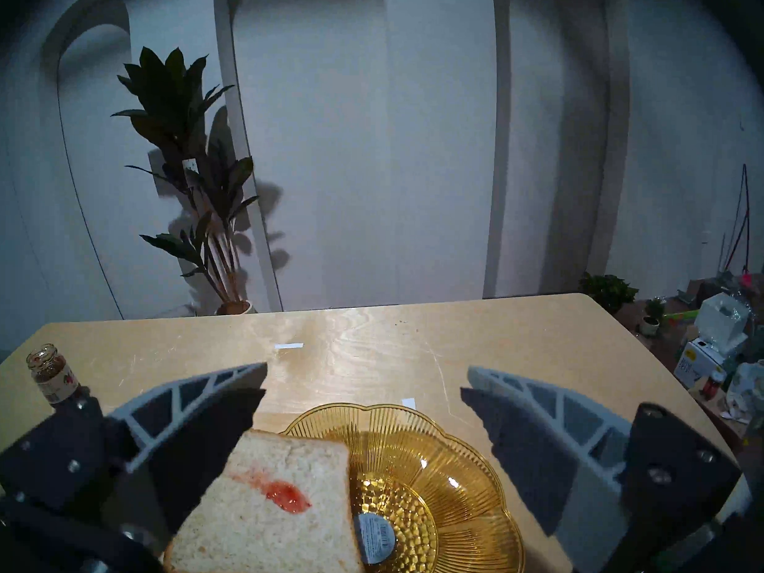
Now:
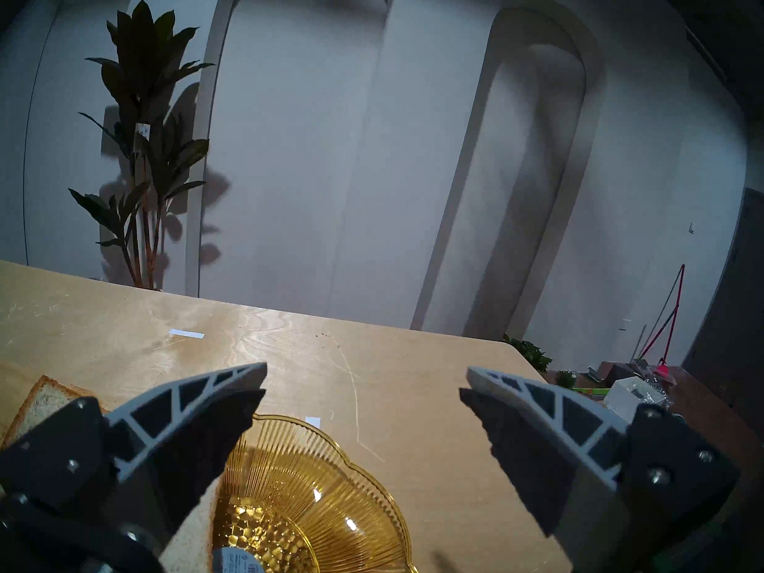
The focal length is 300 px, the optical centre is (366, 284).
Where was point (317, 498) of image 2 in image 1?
[423, 466]
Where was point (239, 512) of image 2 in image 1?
[366, 485]
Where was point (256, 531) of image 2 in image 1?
[381, 498]
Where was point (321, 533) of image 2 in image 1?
[432, 492]
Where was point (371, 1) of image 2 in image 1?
out of view
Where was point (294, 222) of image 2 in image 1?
[348, 210]
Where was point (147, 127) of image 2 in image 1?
[193, 161]
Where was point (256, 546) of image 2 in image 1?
[383, 510]
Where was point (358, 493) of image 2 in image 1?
[456, 457]
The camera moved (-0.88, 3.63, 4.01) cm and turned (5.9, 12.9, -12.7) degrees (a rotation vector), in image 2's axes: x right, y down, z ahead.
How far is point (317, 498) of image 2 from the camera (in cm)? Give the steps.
Match in image 1: (423, 466)
Lens distortion: too large to triangulate
Depth ≈ 20.1 cm
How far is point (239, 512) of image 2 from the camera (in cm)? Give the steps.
Match in image 1: (366, 485)
Lens distortion: too large to triangulate
Depth ≈ 17.8 cm
